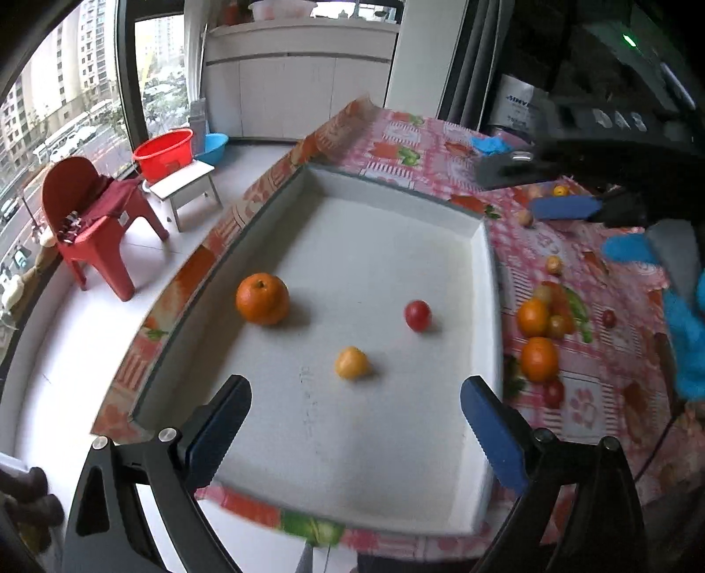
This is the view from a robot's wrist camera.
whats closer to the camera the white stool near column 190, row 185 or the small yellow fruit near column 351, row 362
The small yellow fruit.

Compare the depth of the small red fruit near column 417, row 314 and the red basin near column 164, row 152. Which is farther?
The red basin.

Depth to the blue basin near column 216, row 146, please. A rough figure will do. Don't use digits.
One hundred thirty-one centimetres.

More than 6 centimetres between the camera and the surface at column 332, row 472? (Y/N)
Y.

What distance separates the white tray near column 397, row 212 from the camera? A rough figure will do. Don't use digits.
Twenty-nine centimetres.

